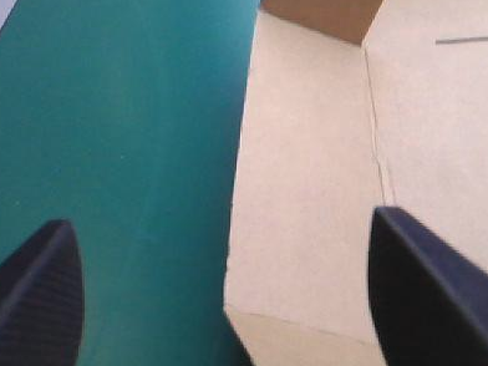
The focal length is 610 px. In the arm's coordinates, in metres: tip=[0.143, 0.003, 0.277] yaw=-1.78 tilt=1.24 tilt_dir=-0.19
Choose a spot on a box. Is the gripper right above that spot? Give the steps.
Box: at (432, 76)
Where the gripper would land: below the image
Gap right in the image ~ 0.156 m
Gap up in the image ~ 0.304 m
Image right, in the arm's axes = (cos(yaw), sin(yaw)) = (cos(-1.78), sin(-1.78)) = (-0.208, -0.978)
Image up, in the arm's axes = (-sin(yaw), cos(yaw)) = (0.978, -0.208)
Move = gap right * image right + gap up * image up = 0.156 * (-0.208, -0.978) + 0.304 * (0.978, -0.208) = (0.265, -0.216) m
New position = tip + move = (0.143, 0.003) + (0.265, -0.216) = (0.408, -0.213) m
Length of the move = sqrt(0.265**2 + (-0.216)**2) = 0.342 m
Lined up (within 0.02 m)? 0.342 >= 0.02, so no
